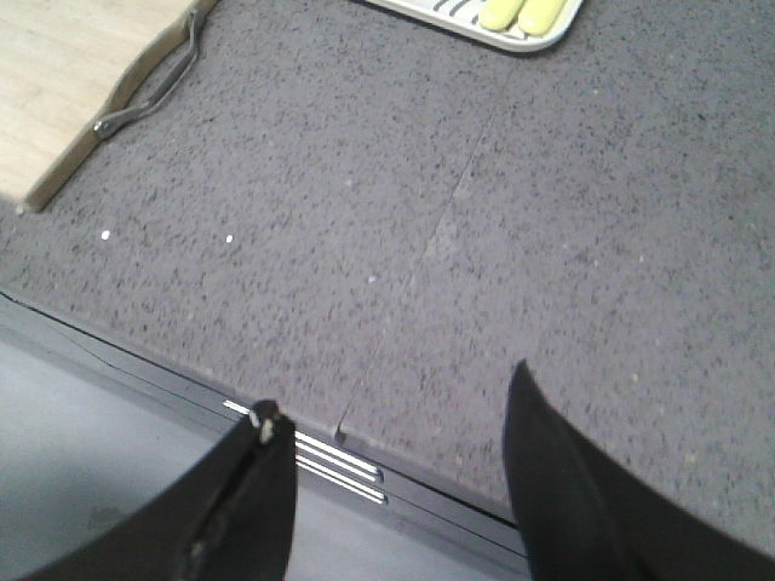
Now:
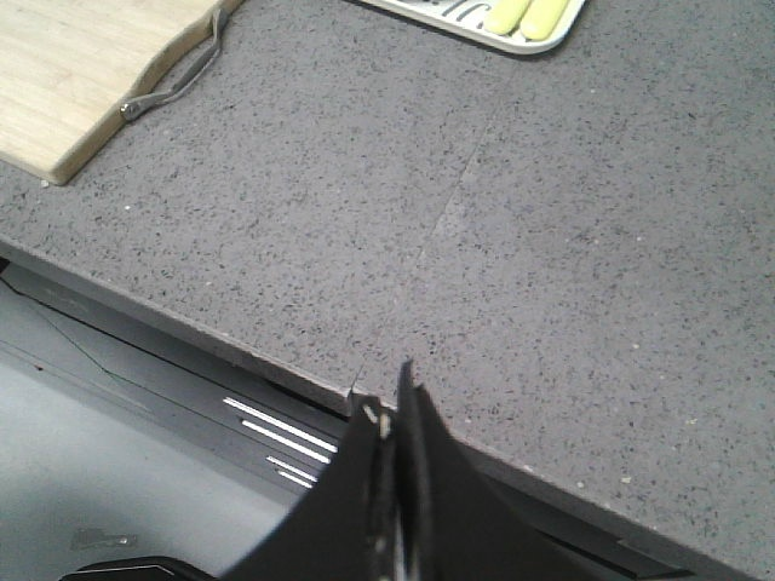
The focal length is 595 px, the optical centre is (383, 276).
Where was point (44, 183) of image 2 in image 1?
[18, 210]
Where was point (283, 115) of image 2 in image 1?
[266, 128]
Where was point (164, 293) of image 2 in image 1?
[145, 328]
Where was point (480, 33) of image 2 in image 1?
[474, 29]
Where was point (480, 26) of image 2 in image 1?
[475, 19]
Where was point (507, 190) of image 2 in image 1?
[503, 207]
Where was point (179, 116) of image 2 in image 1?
[157, 131]
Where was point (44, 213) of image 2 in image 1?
[20, 243]
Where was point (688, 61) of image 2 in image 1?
[698, 53]
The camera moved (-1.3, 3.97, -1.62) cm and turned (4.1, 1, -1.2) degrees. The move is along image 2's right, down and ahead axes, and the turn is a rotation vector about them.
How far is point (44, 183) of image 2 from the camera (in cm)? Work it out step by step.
Same point in image 1: (18, 210)
Lens distortion: small
With the camera's turn undone = (18, 210) rotated by (-4.1, -1, 1.2) degrees = (7, 245)
Shift in y = 245 - 183 = 62 px
Pixels from centre = 245 - 276 = -31 px
Depth = (focal length × move down - pixels from centre × move ahead) / shift = (595 × 3.97 - (-31) × (-1.62)) / 62 = (2362.15 - 50.22) / 62 = 2311.93 / 62 = 37.3 cm
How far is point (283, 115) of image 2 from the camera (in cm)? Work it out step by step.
Same point in image 1: (266, 128)
Lens distortion: small
With the camera's turn undone = (266, 128) rotated by (-4.1, -1, 1.2) degrees = (260, 170)
Shift in y = 170 - 115 = 55 px
Pixels from centre = 170 - 276 = -106 px
Depth = (focal length × move down - pixels from centre × move ahead) / shift = (595 × 3.97 - (-106) × (-1.62)) / 55 = (2362.15 - 171.72) / 55 = 2190.43 / 55 = 39.8 cm
